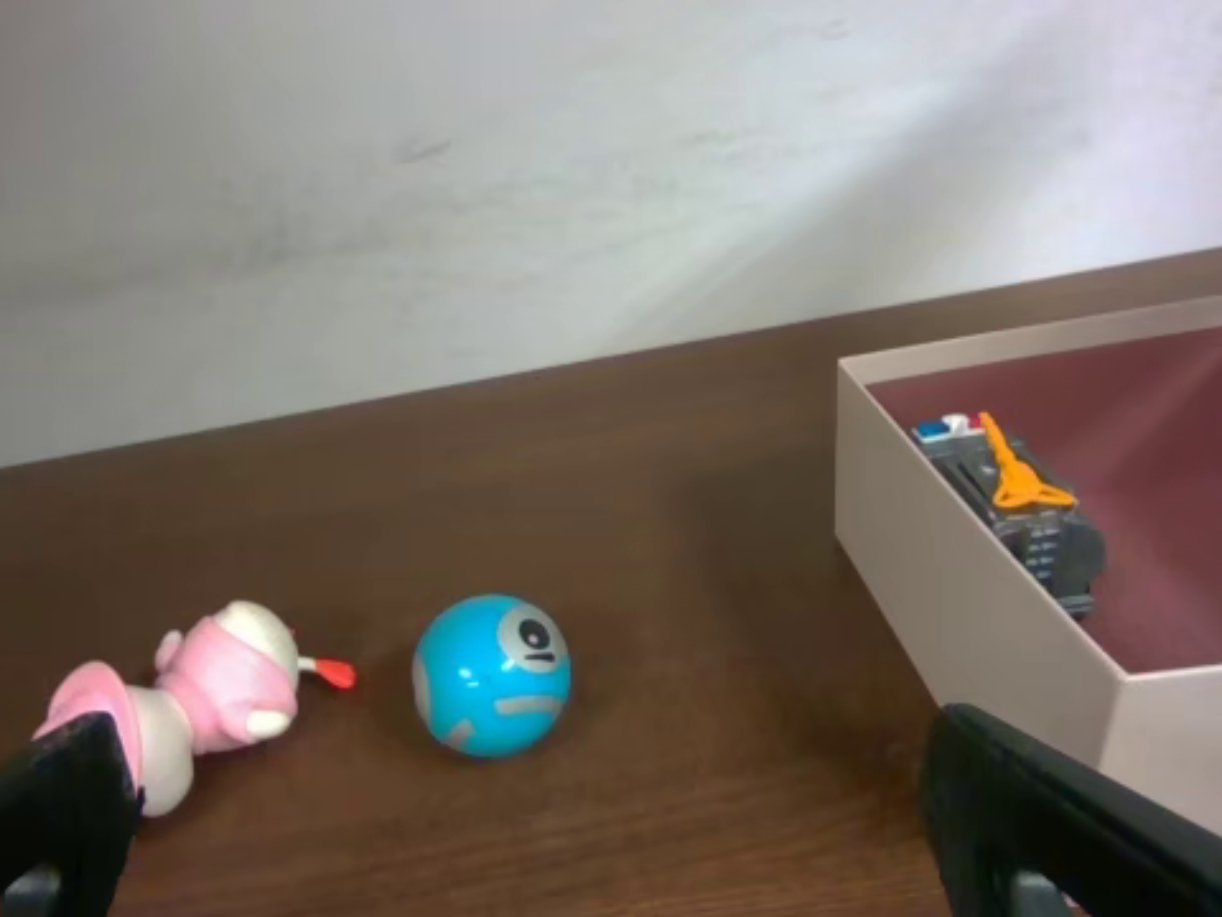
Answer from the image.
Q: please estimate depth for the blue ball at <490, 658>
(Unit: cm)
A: 28.8 centimeters
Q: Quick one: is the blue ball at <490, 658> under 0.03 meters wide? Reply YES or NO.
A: NO
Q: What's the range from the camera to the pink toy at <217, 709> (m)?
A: 0.320 meters
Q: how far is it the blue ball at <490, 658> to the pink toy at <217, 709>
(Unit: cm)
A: 11.5 centimeters
